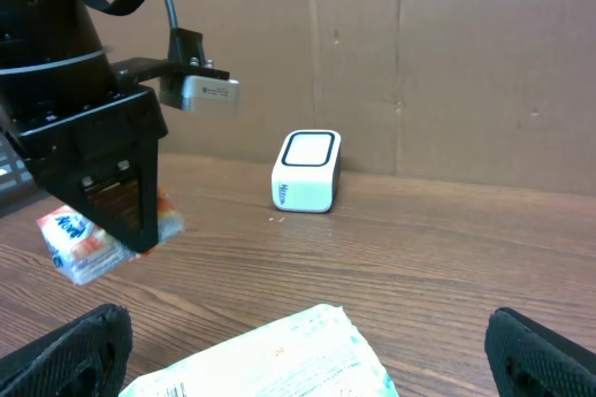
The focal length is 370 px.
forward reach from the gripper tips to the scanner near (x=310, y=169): 0.422 metres.
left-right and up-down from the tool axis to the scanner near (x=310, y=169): 0.002 metres left, 0.125 metres down.
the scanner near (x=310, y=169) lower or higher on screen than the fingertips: Higher.
